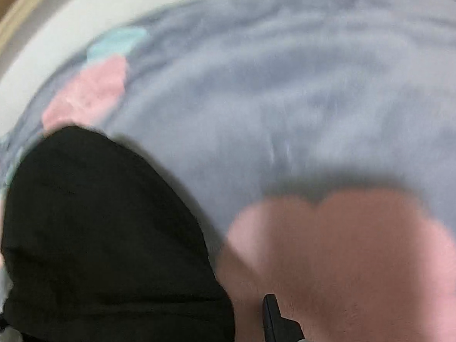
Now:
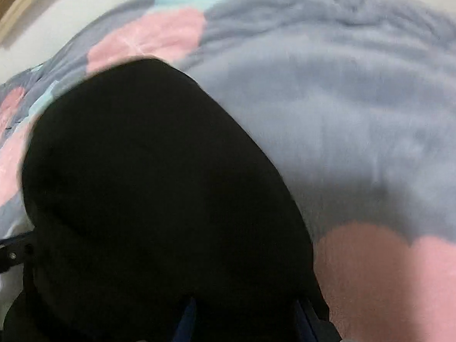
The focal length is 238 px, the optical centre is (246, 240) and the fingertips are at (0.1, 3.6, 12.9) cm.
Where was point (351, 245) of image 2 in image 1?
[256, 224]
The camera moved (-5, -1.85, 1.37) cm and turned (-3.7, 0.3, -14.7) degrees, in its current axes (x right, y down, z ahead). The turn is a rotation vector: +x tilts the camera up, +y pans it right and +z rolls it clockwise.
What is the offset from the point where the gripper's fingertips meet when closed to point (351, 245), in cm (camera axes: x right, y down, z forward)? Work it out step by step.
Match in image 1: (256, 224)
Lens distortion: too large to triangulate
Estimated depth ≈ 12.3 cm
Right of the camera ≈ 5.8 cm
Down from the camera ≈ 0.2 cm
Offset = (right, down, depth) - fingertips = (5.8, 0.2, 12.3) - (0.1, 3.6, 12.9) = (5.7, -3.4, -0.6) cm
Would closing now pinch that exact spot? no
